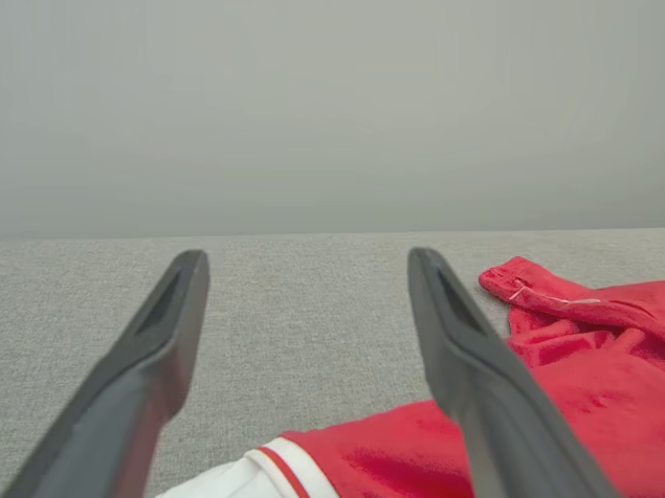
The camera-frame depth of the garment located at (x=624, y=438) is 244 millimeters.
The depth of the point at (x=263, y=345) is 316 millimeters.
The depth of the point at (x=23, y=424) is 248 millimeters.
